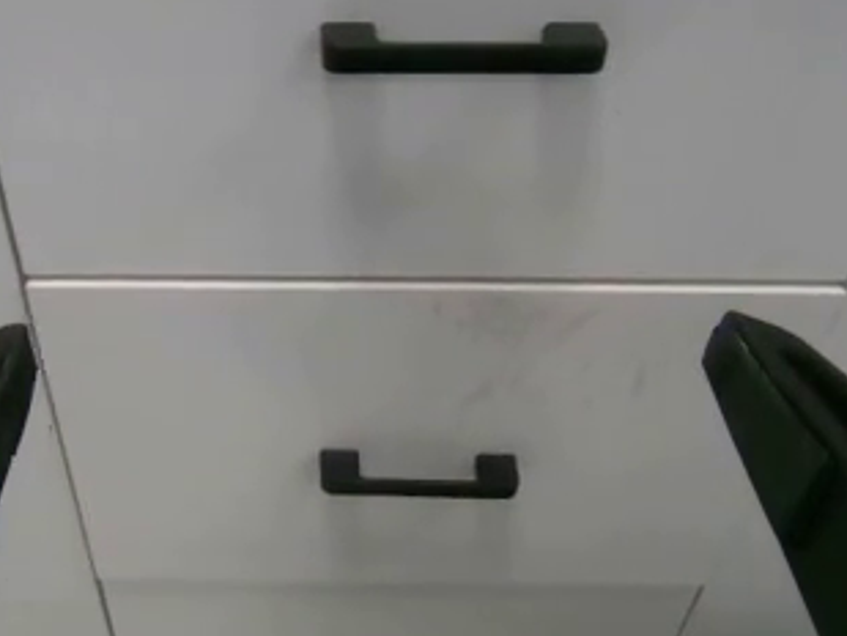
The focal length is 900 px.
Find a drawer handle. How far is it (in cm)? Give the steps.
Pixel: (568, 50)
Opposite edges: (322, 47), (607, 47)
Apparent span = 607 − 322 = 285 px
Real span ≈ 10.2 cm
Distance from the camera = focal length × real span ÷ apparent span = 900 × 10.2 ÷ 285 = 32.2 cm
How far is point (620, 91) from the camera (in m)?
0.348
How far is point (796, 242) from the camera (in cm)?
39.0
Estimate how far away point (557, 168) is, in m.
0.368
